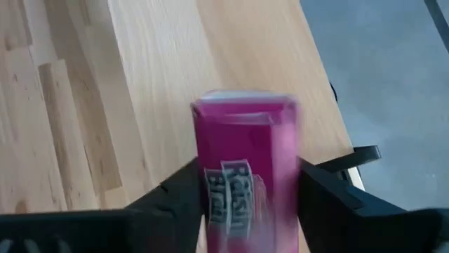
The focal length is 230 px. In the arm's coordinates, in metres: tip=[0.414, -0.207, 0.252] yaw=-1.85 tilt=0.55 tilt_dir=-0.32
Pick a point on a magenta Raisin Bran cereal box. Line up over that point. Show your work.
Magenta Raisin Bran cereal box: at (245, 120)
Going straight down, the gripper lands at: (250, 165)
Gap right in the picture ≈ -0.006 m
Gap up in the picture ≈ 0.013 m
Picture right, in the arm's axes = (cos(yaw), sin(yaw)) = (cos(-1.85), sin(-1.85)) = (-0.276, -0.961)
Picture up, in the arm's axes = (-sin(yaw), cos(yaw)) = (0.961, -0.276)
Move = gap right · picture right + gap up · picture up = -0.006 · (-0.276, -0.961) + 0.013 · (0.961, -0.276) = (0.014, 0.002) m
New position = tip + move = (0.414, -0.207) + (0.014, 0.002) = (0.428, -0.205) m
Distance to move = √(0.014² + 0.002²) = 0.014 m
Already lined up (within 0.02 m)? 0.014 < 0.02, so yes
